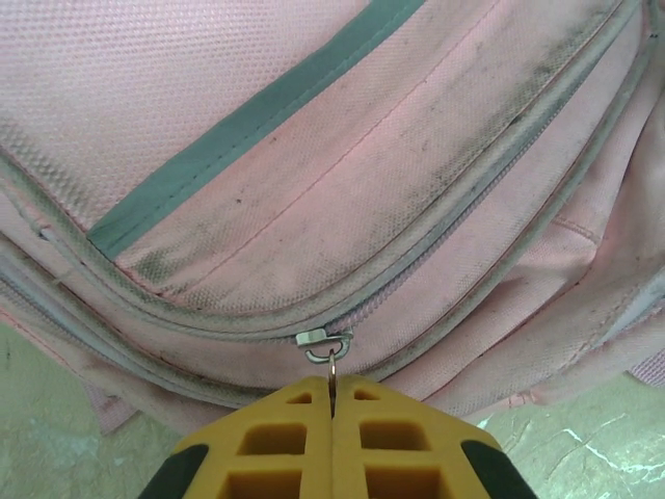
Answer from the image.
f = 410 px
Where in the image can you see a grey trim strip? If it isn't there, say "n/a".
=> [239, 125]
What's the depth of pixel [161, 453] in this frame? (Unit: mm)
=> roughly 172 mm
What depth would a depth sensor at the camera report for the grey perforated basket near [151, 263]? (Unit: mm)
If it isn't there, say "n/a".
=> n/a
